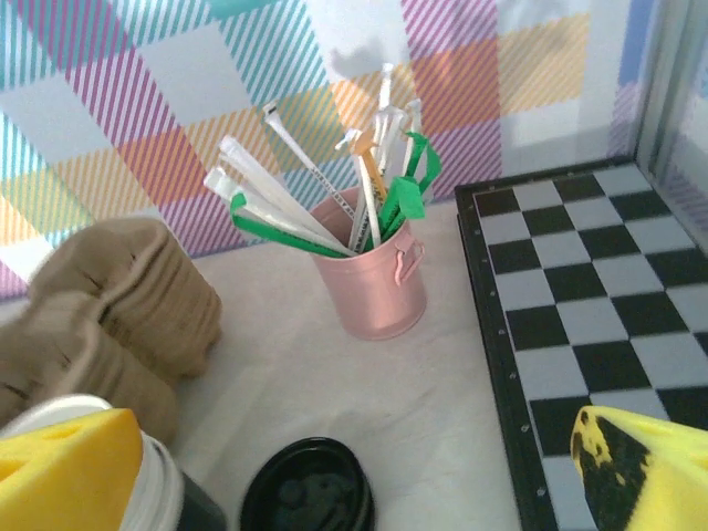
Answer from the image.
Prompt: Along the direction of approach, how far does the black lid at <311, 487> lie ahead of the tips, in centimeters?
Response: Roughly 14.0cm ahead of the tips.

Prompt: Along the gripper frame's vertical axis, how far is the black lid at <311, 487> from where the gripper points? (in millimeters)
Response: Shift 205mm down.

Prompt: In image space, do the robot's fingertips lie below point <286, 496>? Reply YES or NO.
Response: NO.

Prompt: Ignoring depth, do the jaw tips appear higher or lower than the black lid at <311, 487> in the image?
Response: The jaw tips are higher in the image.

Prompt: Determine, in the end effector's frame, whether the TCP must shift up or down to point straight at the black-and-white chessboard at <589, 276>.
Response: It's down in the gripper's frame.

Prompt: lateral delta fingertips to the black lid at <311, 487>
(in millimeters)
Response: From here, 29mm left.

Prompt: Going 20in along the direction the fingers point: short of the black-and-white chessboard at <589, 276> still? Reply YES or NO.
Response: NO.

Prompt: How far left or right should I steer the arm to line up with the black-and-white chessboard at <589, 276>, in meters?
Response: Probably 0.197m right.

